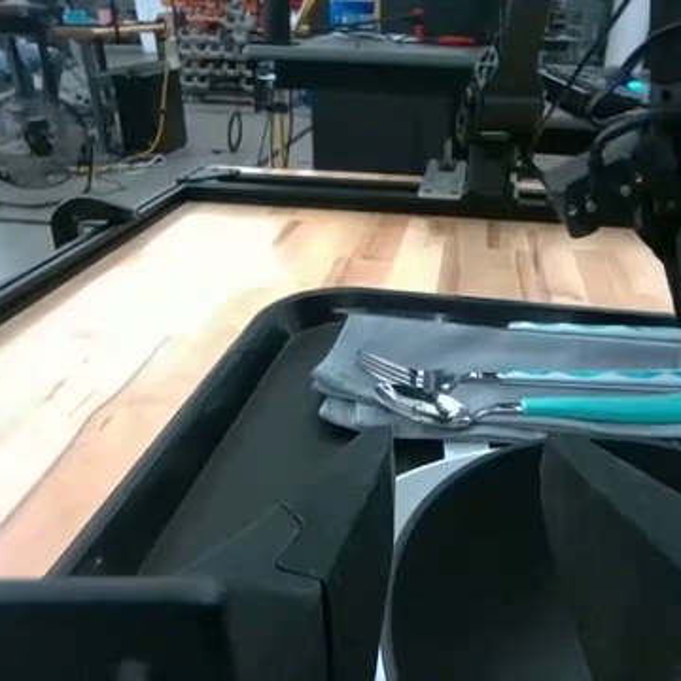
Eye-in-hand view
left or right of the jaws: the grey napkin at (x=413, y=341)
The answer is left.
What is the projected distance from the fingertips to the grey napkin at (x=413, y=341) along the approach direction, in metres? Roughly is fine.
0.30 metres along the approach axis.
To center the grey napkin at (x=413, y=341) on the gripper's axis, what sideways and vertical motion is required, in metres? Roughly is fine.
It's 0.01 metres to the left and 0.09 metres down.
